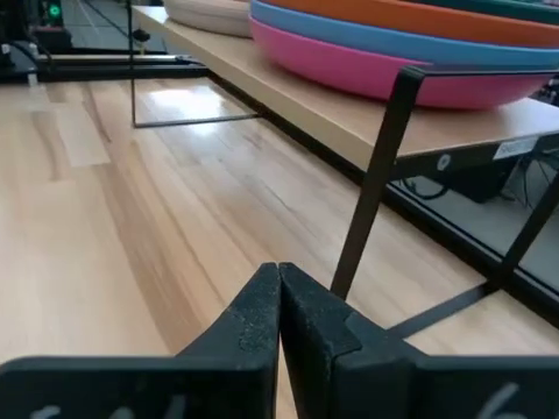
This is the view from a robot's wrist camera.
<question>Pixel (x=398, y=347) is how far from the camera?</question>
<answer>Maybe 6.2 centimeters.</answer>
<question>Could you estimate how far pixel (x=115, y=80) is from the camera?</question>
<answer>That's 65.0 centimeters.</answer>
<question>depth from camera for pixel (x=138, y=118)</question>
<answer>About 52.7 centimeters.</answer>
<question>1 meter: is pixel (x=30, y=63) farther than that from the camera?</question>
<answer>No</answer>
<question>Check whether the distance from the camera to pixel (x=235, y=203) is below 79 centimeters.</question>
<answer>Yes</answer>
